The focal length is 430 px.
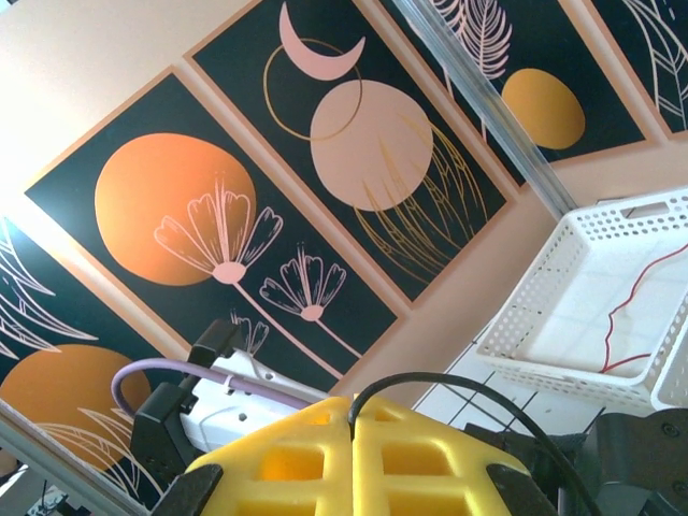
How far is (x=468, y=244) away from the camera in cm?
89.3

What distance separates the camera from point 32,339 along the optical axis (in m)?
0.677

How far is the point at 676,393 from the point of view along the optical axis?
1.345 feet

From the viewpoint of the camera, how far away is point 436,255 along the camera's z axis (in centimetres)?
87.4

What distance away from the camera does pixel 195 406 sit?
27.6cm

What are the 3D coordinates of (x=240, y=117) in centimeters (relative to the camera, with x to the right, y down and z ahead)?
(-18.3, -25.7, 75.1)

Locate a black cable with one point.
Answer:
(441, 377)

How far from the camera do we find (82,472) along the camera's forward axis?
0.697 m

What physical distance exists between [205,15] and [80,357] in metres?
0.616

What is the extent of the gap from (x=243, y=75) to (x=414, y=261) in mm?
473

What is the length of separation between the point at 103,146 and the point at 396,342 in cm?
63.1

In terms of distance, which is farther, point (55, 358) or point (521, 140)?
point (521, 140)

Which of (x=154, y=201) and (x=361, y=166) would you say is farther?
(x=361, y=166)

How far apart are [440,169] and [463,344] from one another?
1.163ft

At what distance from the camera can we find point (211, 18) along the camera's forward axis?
72.7cm

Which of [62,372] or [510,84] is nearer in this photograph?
[62,372]

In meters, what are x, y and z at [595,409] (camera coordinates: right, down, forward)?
(0.313, 0.183, 0.524)

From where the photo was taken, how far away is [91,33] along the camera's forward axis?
26.57 inches
